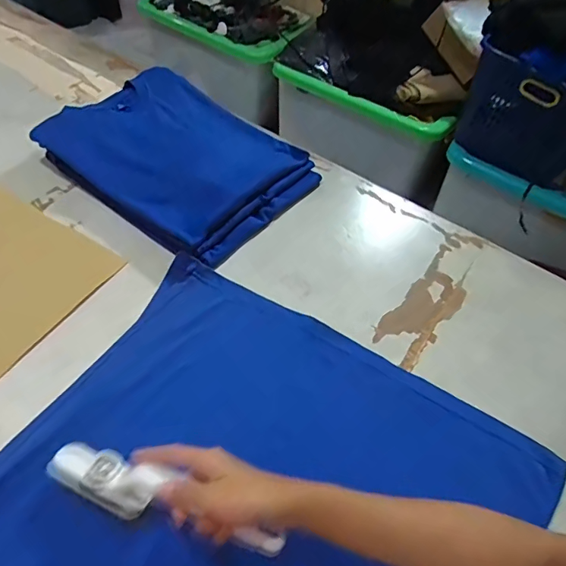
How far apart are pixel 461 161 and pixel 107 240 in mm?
1213

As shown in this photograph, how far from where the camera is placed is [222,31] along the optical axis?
1872 mm

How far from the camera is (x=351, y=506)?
345 millimetres

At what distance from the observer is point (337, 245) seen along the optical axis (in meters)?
0.64

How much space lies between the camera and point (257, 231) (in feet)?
2.13

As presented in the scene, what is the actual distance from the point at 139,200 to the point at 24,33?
651 millimetres

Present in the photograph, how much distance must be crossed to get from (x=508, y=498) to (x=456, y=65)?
5.000 feet

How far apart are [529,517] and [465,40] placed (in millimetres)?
1548

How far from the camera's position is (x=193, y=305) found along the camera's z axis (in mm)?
575

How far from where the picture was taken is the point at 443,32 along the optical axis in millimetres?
1499

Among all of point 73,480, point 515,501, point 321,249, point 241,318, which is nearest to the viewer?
point 73,480

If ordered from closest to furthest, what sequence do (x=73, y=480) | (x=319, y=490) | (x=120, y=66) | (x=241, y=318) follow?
(x=319, y=490) < (x=73, y=480) < (x=241, y=318) < (x=120, y=66)

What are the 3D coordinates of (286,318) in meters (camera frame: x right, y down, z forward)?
(0.004, 0.044, 0.555)

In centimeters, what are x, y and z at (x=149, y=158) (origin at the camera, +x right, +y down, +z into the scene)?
(-19.9, -18.6, 67.0)

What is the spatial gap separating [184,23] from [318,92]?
0.76 meters

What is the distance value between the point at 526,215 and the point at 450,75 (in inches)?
22.56

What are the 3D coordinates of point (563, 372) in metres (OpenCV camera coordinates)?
(0.338, 0.109, 0.540)

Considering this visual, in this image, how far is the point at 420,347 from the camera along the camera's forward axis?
0.55 metres

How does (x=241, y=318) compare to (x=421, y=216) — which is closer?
(x=241, y=318)

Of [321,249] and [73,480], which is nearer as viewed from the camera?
[73,480]

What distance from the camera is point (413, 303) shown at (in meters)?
0.59

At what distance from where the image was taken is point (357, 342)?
0.55 metres

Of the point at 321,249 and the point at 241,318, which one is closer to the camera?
the point at 241,318
